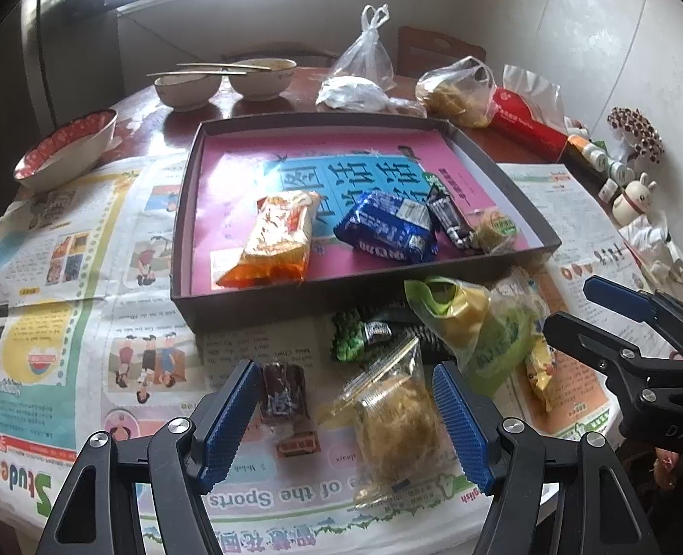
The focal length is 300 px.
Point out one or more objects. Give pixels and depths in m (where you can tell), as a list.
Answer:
- clear-wrapped pastry (395,420)
- dark box (184,195): 0.197 m
- newspaper-covered table (62,303)

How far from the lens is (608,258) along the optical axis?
0.956 ft

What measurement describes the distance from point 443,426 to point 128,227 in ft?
0.927

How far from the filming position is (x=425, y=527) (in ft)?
0.370

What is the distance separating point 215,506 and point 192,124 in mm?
431

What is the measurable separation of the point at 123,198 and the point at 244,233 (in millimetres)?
151

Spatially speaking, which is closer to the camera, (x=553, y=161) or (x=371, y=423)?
(x=371, y=423)

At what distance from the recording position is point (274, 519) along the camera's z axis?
11.1 centimetres

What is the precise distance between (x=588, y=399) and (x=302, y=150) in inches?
13.92

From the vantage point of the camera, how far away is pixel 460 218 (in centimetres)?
21.1

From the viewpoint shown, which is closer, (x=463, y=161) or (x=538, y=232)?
(x=538, y=232)

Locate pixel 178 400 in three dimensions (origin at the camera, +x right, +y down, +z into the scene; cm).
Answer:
(-9.2, 6.8, 14.1)

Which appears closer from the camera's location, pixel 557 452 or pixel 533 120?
pixel 557 452

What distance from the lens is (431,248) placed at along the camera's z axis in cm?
20.0

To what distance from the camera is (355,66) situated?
17.44 inches

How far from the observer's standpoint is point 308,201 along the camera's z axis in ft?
0.646

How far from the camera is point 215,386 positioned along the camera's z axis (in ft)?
0.497

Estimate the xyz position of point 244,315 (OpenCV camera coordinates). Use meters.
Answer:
(-0.055, 0.022, 0.165)
